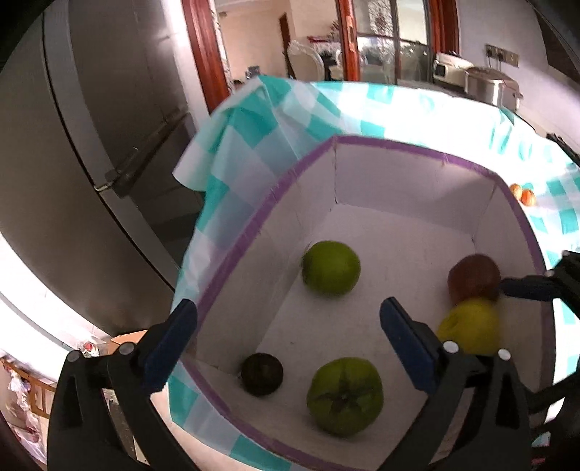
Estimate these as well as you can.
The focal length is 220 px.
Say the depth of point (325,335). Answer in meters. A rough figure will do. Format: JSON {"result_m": 0.21}
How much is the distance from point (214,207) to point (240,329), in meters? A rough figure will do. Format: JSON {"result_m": 0.12}
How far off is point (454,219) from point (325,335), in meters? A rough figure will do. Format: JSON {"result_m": 0.25}
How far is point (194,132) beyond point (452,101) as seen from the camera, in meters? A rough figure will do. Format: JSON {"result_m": 0.59}
